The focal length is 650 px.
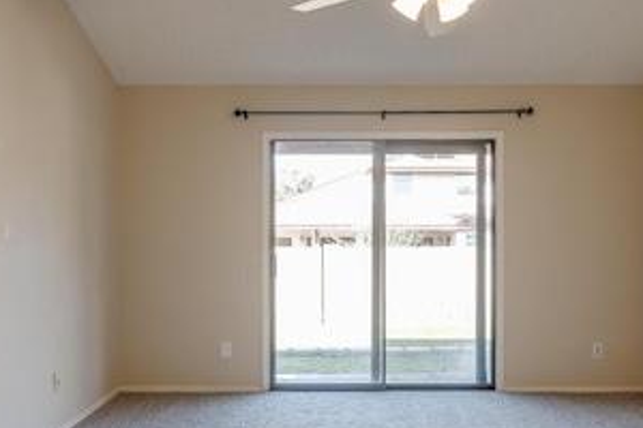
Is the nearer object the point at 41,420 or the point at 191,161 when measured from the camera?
the point at 41,420

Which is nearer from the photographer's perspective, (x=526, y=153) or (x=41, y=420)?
(x=41, y=420)

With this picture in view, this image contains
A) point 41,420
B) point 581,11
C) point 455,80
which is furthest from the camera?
point 455,80

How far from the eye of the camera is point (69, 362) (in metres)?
3.87

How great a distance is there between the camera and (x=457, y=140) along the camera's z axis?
16.7ft

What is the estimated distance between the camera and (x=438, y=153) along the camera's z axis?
5106mm

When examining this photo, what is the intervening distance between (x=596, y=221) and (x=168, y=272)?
129 inches

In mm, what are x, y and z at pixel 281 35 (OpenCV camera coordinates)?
(-263, -1169, 4350)

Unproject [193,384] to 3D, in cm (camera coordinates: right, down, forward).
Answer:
(-97, 131, 490)

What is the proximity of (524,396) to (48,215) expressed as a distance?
3472 millimetres

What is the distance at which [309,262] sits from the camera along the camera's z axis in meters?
5.08

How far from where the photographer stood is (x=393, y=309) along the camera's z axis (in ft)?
16.7

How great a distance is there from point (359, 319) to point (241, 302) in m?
0.93

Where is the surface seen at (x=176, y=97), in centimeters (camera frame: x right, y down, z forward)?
(-110, -88, 500)

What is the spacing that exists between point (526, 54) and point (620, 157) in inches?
45.4

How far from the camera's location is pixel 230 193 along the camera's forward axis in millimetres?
4958

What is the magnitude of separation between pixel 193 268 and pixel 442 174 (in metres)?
2.06

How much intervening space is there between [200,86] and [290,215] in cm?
119

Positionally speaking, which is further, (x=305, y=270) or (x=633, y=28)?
(x=305, y=270)

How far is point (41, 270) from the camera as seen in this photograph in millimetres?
3504

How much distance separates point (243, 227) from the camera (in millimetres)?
4945

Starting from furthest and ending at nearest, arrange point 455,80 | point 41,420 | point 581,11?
point 455,80, point 581,11, point 41,420

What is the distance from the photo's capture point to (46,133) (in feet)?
11.8
